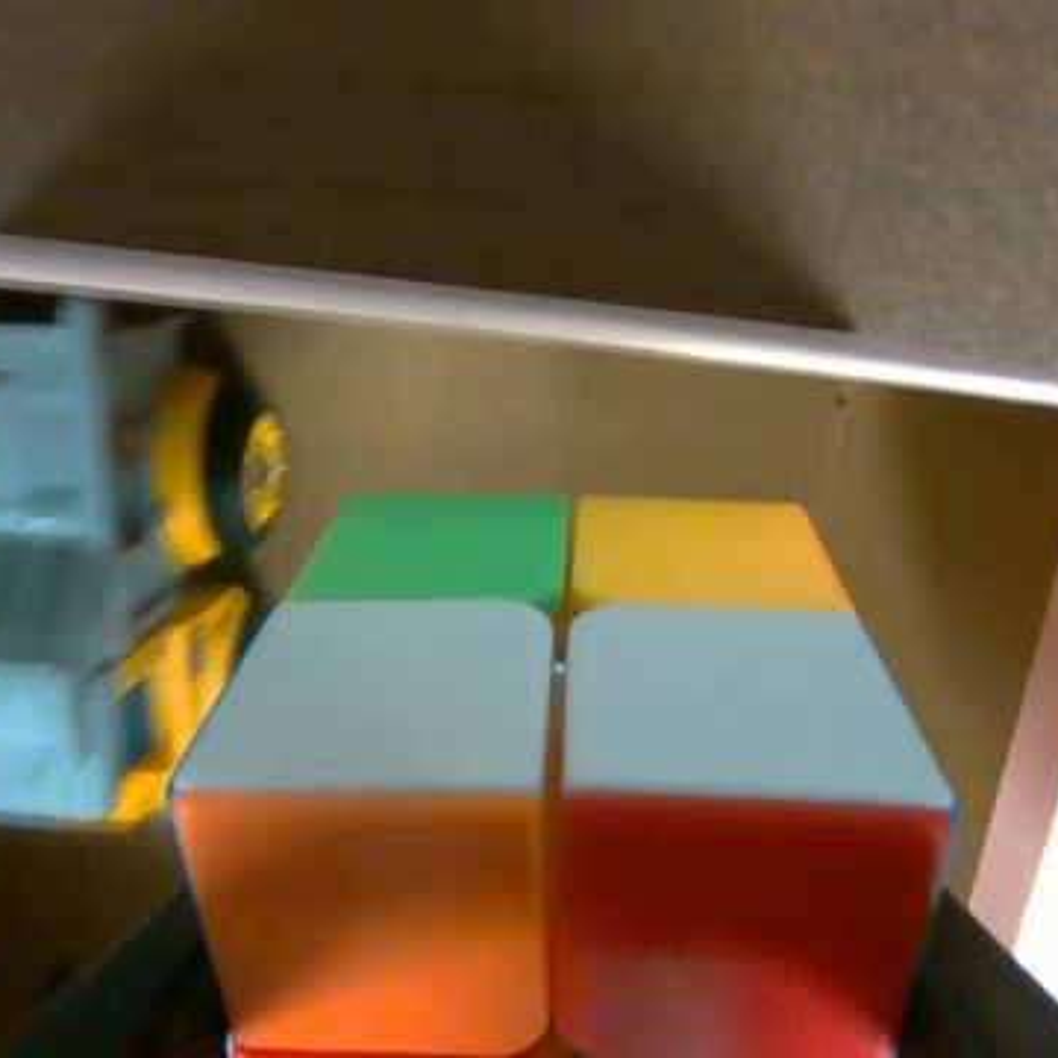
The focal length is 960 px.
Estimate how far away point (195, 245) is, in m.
0.20
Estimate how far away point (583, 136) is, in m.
0.19
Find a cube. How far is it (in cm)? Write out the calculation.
Location: (756, 803)
Endpoints: (561, 828), (949, 843)
Size in the image = √((949 - 561)² + (843 - 828)²) = 388 px
Real size ≈ 2.4 cm
Distance from the camera = focal length × real size / size in the image = 960 × 2.4 / 388 = 5.9 cm
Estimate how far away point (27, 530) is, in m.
0.14
